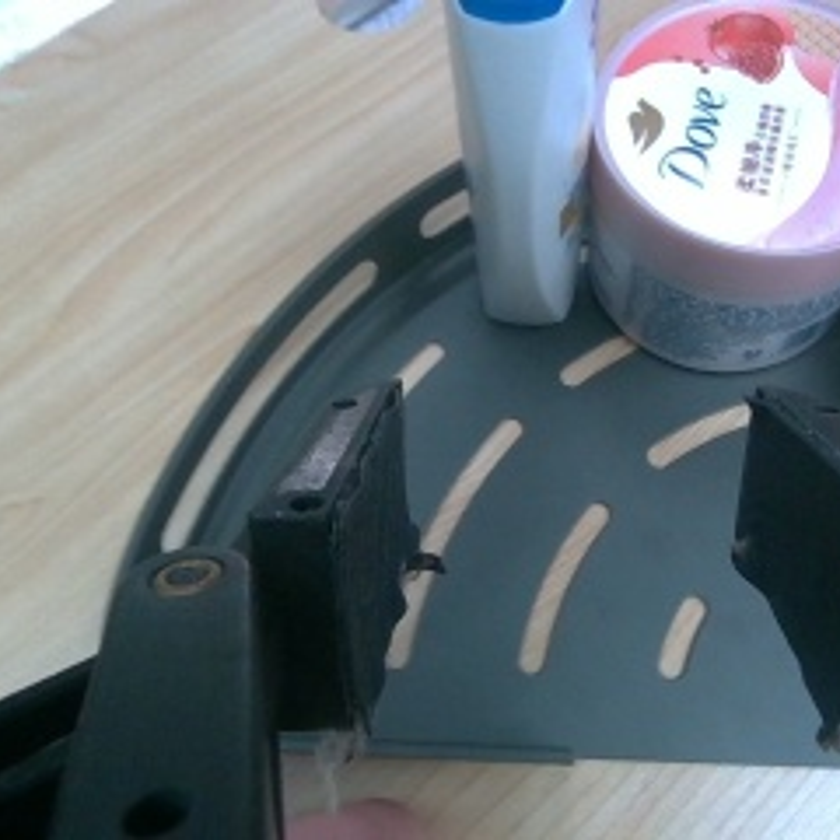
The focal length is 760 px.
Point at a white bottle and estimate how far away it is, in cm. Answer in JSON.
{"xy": [519, 43], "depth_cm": 15.0}
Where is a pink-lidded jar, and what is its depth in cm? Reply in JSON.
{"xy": [768, 113], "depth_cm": 20.9}
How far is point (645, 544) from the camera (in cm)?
23.6
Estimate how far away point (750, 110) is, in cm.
21.0
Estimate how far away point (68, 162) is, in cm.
31.0
